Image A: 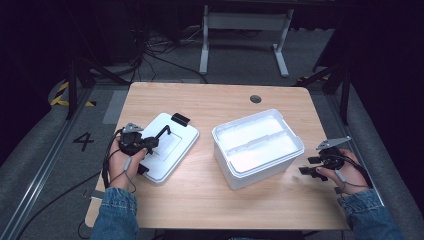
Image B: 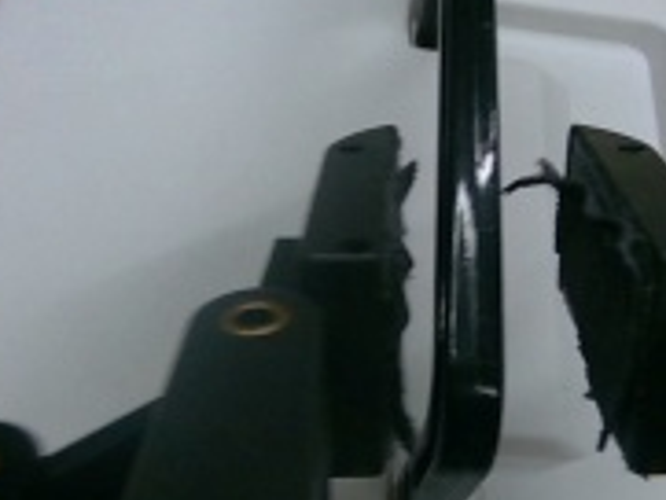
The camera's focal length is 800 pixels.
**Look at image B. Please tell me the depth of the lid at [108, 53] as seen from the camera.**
about 0.171 metres

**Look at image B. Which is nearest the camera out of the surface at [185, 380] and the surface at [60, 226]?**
the surface at [185, 380]

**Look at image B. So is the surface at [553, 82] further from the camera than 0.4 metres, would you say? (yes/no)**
no

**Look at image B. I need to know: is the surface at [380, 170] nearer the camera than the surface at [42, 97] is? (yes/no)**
yes

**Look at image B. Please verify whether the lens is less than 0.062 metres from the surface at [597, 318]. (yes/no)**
no

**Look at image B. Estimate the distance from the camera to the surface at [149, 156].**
about 0.160 metres

